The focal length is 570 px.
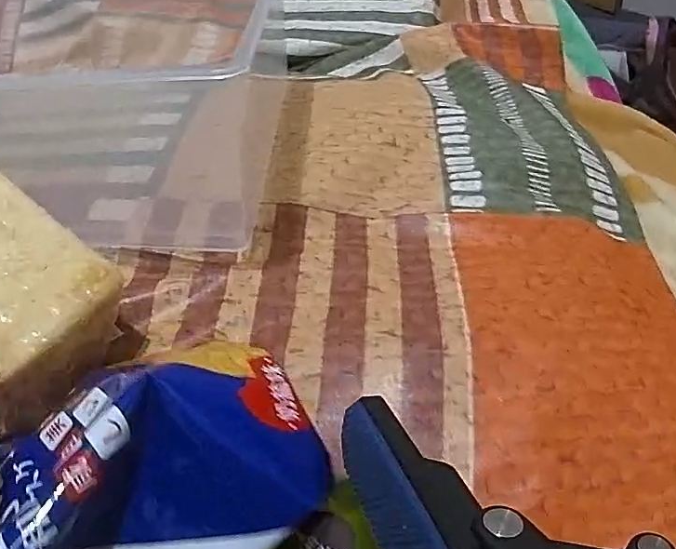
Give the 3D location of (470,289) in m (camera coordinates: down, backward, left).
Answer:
(0.005, -0.194, -0.046)

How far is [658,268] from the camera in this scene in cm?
22.0

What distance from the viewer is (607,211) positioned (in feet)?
0.778

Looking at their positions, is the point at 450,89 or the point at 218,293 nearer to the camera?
the point at 218,293

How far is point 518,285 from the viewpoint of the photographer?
197 millimetres

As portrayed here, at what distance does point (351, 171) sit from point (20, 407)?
161mm

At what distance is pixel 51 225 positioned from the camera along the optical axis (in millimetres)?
157

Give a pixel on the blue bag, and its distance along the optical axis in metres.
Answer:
[125, 503], 0.089 metres

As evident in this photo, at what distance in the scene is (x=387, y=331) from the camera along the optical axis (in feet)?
0.584

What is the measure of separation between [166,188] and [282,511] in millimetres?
124

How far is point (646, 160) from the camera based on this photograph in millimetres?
294

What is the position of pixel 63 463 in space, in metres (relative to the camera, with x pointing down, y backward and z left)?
(0.032, -0.085, 0.044)

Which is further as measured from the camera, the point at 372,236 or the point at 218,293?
the point at 372,236

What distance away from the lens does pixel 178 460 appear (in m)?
0.091

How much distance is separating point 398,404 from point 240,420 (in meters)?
0.073

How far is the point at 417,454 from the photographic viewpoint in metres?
0.096

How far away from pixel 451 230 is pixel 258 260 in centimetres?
7.5

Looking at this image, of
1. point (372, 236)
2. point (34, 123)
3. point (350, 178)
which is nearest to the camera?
point (34, 123)
